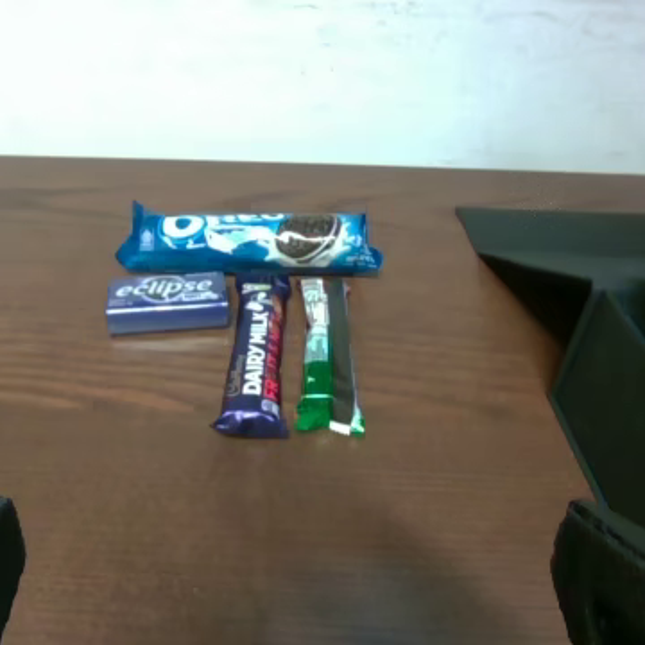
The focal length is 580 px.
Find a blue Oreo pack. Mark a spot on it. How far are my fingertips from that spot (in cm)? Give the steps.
Where the fingertips would meet: at (278, 529), depth ~ 9.5 cm
Blue Oreo pack: at (282, 242), depth ~ 41.0 cm
Ahead = object depth - fingertip depth = 41.0 - 9.5 = 31.5 cm
Right of the fingertips ~ -0.1 cm
Down from the fingertips ~ -9.1 cm
Straight-line distance = sqrt(ahead**2 + right**2 + down**2) = sqrt(31.5**2 + (-0.1)**2 + (-9.1)**2) = 32.8 cm
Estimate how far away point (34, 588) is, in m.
0.248
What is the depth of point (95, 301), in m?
0.411
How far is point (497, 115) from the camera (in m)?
0.606
